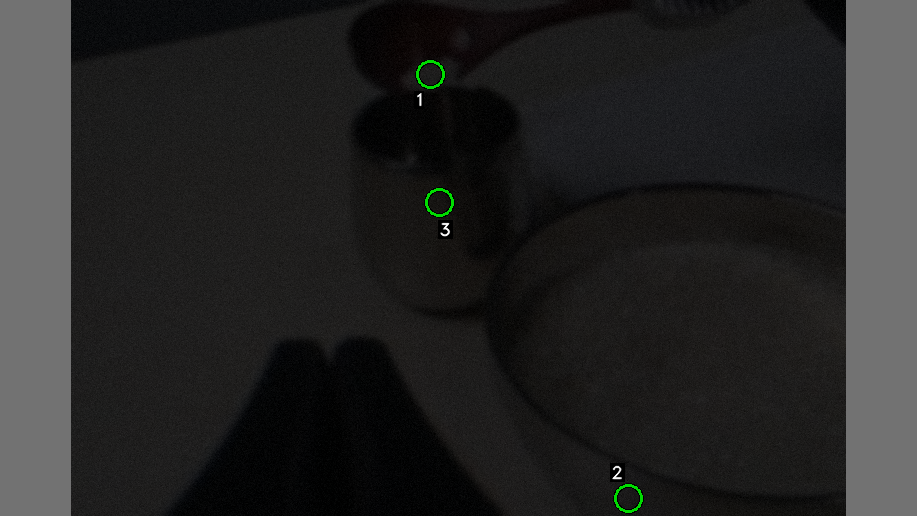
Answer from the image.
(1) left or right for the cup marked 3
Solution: From what I can see, right.
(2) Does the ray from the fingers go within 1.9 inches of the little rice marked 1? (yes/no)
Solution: No.
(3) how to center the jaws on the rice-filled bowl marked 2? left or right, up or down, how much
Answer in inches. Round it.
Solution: 3 inches to the right and 5 inches down in the gripper's own frame.
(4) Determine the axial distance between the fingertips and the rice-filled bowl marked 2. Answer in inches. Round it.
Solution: Estimated 5 inches.
